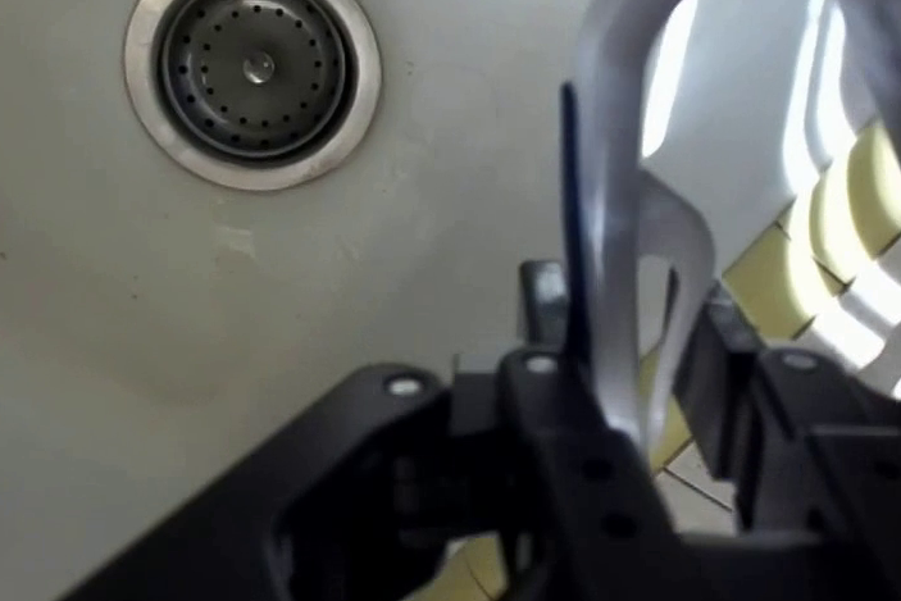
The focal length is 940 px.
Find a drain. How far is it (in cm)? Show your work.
Location: (255, 77)
Endpoints: (126, 67), (378, 67)
Apparent span = 378 − 126 = 252 px
True span ≈ 10.9 cm
Distance from the camera = focal length × true span / apparent span = 940 × 10.9 / 252 = 40.7 cm
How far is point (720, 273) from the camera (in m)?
0.281
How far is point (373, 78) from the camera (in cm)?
41.3
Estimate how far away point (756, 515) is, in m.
0.125
